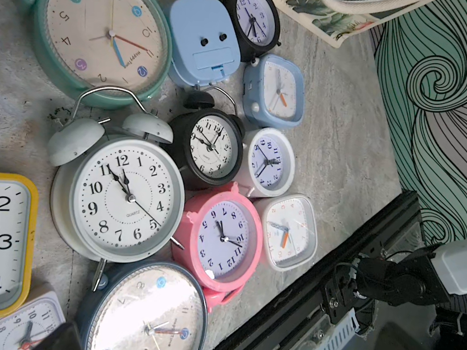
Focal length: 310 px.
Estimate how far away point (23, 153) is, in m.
0.270
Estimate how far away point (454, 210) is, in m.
0.700
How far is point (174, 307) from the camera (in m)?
0.309
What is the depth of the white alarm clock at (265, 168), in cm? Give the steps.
Physical size ≈ 8.8 cm
Opposite edges: (259, 197), (275, 129)
Size in pixels = √((275 − 259)² + (197 − 129)²) = 70 px
Depth = focal length × physical size ÷ size in pixels = 310 × 8.8 ÷ 70 = 39.0 cm
